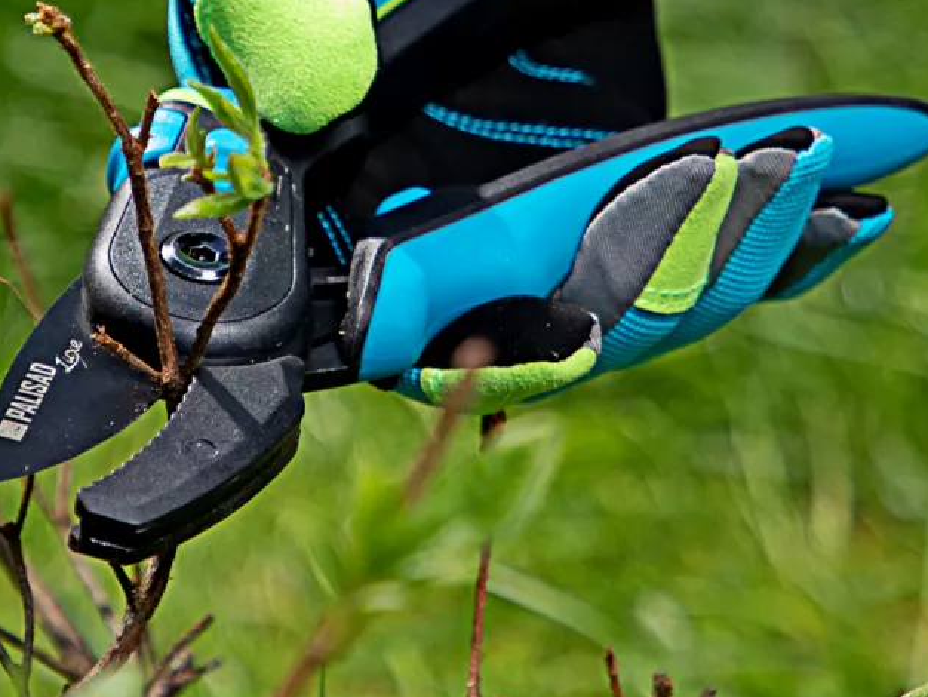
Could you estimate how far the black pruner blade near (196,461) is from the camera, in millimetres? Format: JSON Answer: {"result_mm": 578}
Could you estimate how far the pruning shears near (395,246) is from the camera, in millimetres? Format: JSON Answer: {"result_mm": 666}
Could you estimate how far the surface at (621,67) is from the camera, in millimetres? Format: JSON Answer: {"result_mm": 775}
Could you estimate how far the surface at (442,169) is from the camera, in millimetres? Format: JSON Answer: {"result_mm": 740}
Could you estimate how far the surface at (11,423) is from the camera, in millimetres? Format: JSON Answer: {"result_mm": 595}
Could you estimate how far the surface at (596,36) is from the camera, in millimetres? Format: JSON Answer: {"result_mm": 772}
